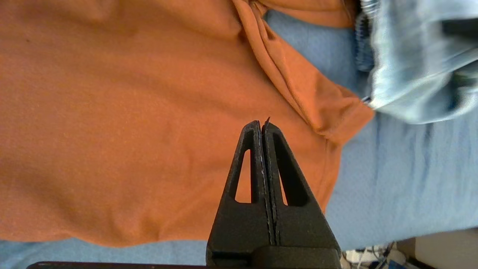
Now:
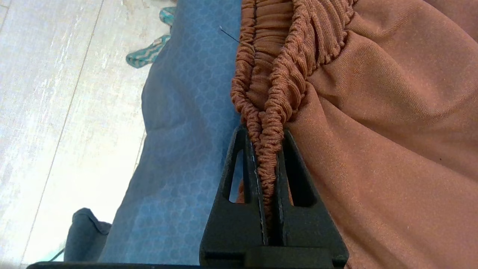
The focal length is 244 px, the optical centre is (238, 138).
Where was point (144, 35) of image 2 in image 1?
out of view
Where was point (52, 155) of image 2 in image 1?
out of view
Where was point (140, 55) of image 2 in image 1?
out of view
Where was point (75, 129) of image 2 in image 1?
out of view
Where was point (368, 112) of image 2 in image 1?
out of view
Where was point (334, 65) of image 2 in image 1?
out of view
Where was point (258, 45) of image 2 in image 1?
out of view
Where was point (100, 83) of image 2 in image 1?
out of view
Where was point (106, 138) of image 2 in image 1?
out of view
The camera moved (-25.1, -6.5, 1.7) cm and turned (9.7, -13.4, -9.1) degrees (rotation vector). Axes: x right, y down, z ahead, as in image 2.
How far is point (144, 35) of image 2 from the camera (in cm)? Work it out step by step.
Match in image 1: out of view, so can't triangulate
Depth ≈ 73.1 cm
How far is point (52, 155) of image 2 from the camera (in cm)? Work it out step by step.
Match in image 1: out of view, so can't triangulate
Depth ≈ 65.0 cm
